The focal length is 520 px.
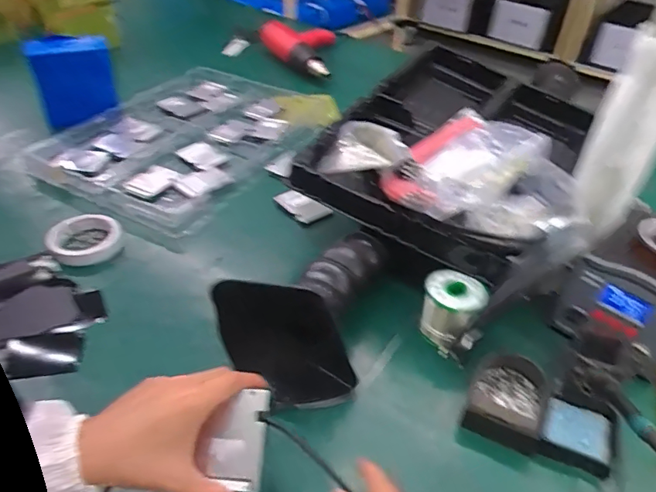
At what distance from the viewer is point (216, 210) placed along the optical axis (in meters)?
0.803

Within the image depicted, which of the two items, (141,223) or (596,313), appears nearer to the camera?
(596,313)

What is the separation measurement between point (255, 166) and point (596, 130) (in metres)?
0.534

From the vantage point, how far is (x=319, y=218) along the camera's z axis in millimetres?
809

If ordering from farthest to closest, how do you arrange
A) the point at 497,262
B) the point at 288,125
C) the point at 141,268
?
the point at 288,125 > the point at 141,268 > the point at 497,262

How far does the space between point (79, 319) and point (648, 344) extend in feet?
2.202

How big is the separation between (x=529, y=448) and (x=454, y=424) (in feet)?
0.248

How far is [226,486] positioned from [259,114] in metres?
0.786

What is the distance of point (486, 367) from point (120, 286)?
0.477 metres

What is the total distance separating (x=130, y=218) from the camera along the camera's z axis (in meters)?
0.795

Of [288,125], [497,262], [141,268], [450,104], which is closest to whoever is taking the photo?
[497,262]

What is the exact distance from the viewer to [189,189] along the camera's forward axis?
2.805 feet

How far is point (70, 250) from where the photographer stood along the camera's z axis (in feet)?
2.336

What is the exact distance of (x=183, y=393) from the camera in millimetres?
409

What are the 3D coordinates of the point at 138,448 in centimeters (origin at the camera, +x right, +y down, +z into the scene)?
(-14.1, 15.1, 38.6)

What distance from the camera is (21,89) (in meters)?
0.960

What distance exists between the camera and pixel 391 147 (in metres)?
0.652

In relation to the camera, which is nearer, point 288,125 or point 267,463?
point 267,463

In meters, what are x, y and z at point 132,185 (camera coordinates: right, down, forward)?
(-0.321, -0.100, 0.847)

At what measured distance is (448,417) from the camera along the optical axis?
0.551 m

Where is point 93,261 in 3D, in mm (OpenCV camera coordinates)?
(-325, 22, 714)

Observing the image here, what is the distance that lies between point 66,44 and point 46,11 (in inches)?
17.59

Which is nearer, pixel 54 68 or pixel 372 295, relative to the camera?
pixel 372 295
